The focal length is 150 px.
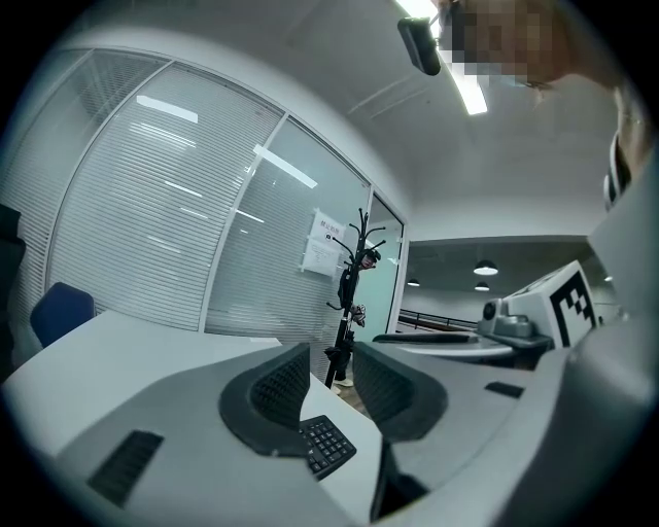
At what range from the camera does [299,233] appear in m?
1.057

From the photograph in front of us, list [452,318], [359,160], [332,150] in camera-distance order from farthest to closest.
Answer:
[452,318] → [359,160] → [332,150]

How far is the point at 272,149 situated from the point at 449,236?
215.9 cm

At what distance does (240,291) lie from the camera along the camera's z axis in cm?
81.9

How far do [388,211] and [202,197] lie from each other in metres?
1.945

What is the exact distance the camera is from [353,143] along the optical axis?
4.633 feet

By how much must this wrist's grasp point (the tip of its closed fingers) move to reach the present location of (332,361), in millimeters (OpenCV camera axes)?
(3, 561, 756)

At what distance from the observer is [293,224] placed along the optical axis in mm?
1032

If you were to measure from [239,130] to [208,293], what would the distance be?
1039 millimetres

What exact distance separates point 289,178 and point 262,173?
0.200 meters

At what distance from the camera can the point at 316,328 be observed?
3.794 feet

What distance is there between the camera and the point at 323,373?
120.2 cm

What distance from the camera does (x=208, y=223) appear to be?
27.35 inches

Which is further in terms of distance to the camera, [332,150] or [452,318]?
[452,318]

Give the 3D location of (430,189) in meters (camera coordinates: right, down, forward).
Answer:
(1.614, -1.178, 2.099)

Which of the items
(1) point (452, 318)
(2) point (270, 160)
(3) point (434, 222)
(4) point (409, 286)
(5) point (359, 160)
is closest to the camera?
(2) point (270, 160)

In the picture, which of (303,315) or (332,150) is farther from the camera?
(332,150)

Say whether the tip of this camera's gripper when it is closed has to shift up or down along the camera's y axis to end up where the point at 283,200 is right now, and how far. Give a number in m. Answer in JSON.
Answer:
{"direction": "up", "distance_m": 0.478}

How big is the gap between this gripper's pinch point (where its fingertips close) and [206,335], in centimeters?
91.1

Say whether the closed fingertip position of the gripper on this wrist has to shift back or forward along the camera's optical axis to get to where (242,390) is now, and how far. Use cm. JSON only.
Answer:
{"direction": "back", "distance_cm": 6.2}

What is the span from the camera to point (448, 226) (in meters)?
1.750

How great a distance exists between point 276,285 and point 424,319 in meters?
5.914

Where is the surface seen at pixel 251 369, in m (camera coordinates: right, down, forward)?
(-0.041, 0.055, 0.066)

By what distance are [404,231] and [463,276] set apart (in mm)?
4289

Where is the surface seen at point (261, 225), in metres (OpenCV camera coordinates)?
(-0.426, -0.228, 0.891)

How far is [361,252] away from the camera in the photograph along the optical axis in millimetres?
1032

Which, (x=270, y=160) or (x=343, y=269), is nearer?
(x=270, y=160)
